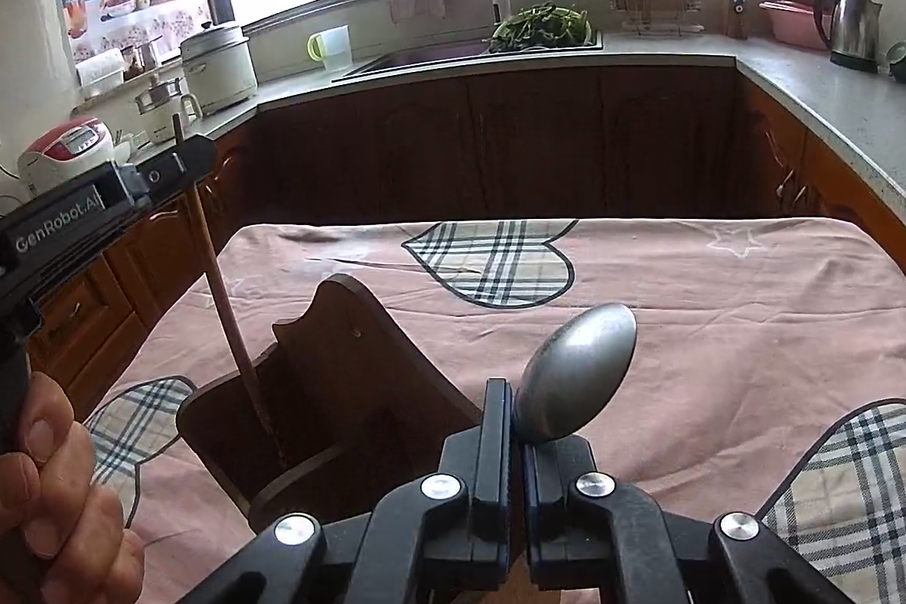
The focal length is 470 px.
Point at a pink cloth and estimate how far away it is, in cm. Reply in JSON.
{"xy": [728, 321], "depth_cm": 35.0}
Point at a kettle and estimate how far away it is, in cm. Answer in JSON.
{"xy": [852, 27], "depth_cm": 87.6}
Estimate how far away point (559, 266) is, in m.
0.443
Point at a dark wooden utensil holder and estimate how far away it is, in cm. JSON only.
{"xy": [338, 398], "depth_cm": 16.7}
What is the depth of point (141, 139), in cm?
119.4
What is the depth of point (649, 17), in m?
1.321
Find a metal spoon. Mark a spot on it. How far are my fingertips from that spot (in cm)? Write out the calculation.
Where the fingertips would meet: pixel (511, 401), depth ~ 12.9 cm
Metal spoon: pixel (579, 371), depth ~ 9.7 cm
Forward = object depth - fingertip depth = 9.7 - 12.9 = -3.2 cm
Right of the fingertips ~ 1.4 cm
Down from the fingertips ~ -1.5 cm
Distance = sqrt(forward**2 + right**2 + down**2) = sqrt((-3.2)**2 + 1.4**2 + (-1.5)**2) = 3.8 cm
